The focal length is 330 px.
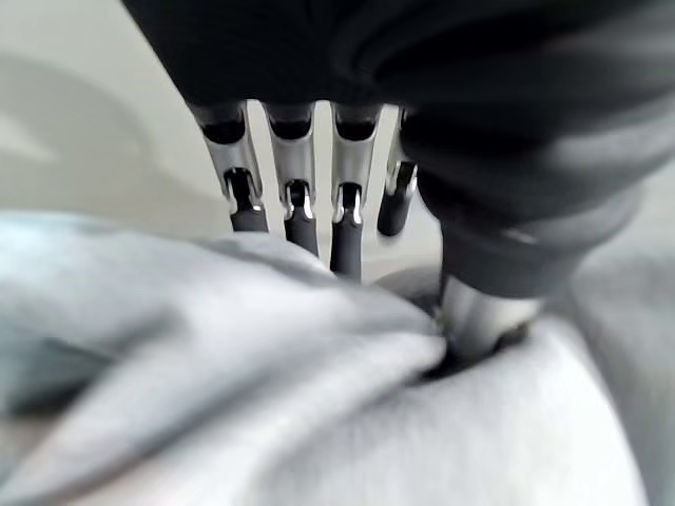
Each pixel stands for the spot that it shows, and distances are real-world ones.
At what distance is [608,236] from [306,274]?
7.9 cm

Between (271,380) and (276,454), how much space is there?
0.046ft

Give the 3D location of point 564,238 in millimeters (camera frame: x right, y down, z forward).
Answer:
(61, -9, 92)

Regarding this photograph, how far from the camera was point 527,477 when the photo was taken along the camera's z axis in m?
0.074

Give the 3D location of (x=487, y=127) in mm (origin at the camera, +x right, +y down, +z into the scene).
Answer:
(33, -34, 77)

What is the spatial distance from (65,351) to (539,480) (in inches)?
5.25

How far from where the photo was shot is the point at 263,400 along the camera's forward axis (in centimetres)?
6.7

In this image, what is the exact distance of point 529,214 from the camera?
0.286 ft

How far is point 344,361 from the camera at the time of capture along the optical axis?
0.071 metres

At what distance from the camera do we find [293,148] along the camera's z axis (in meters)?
0.143

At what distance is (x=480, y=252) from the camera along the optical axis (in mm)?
85

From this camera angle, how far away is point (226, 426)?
65 millimetres

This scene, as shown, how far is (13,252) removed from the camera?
3.91 inches

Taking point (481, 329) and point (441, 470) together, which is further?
point (481, 329)

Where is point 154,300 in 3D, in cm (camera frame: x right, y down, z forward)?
(-5.2, 0.8, 9.1)

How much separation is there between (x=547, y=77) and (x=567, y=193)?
0.093ft

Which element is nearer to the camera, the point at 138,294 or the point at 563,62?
the point at 563,62

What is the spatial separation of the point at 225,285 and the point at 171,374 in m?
0.025

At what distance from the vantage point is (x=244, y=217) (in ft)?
0.499

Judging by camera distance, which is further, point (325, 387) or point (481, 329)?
point (481, 329)

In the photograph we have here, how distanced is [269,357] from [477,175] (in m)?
0.064
